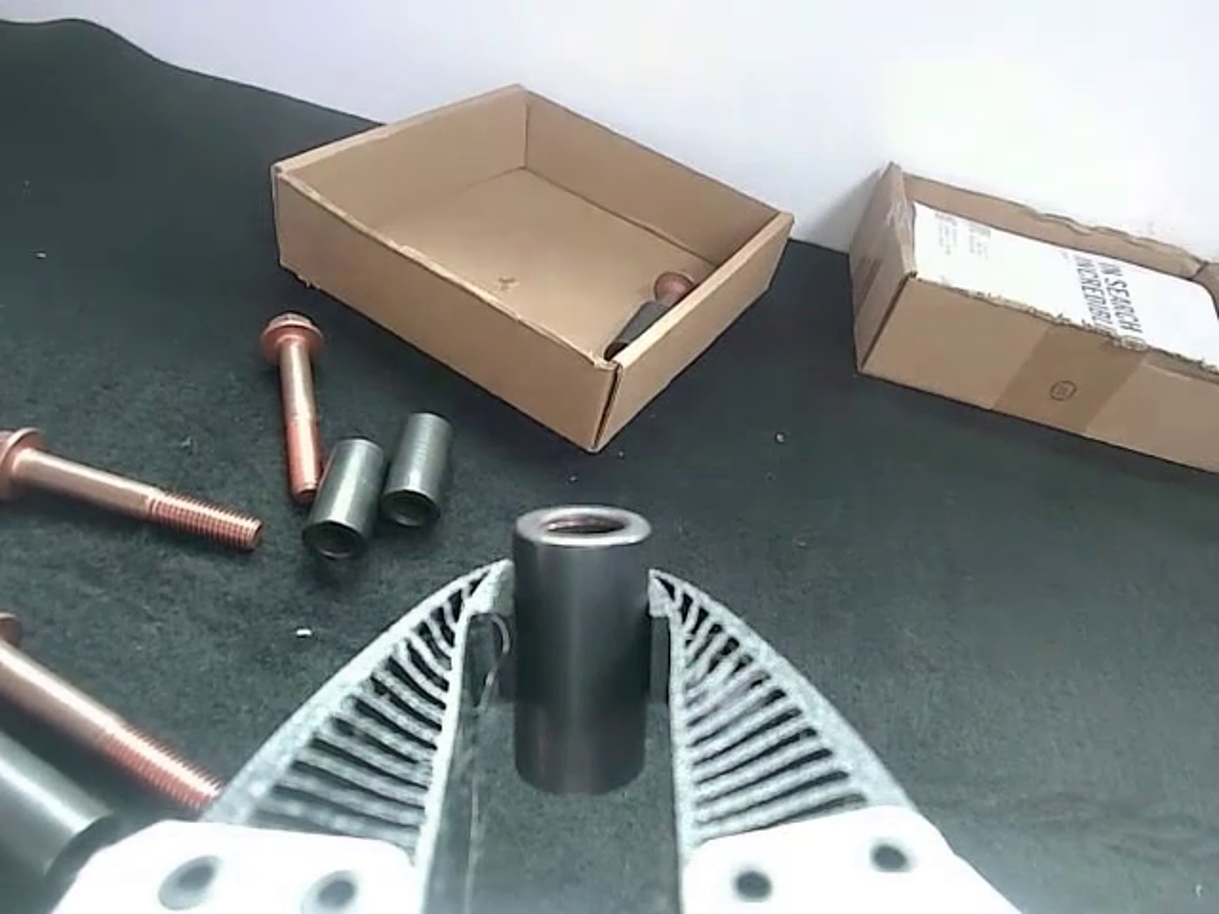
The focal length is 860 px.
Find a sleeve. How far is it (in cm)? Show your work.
Location: (581, 657)
Edge pixels: (580, 505), (580, 794)
Span in the image = 794 - 505 = 289 px
Real span ~ 4.0 cm
Distance = focal length * real span / span in the image = 860 * 4.0 / 289 = 11.9 cm
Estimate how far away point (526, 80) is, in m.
0.425
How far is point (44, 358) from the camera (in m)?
0.281
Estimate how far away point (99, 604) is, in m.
0.223
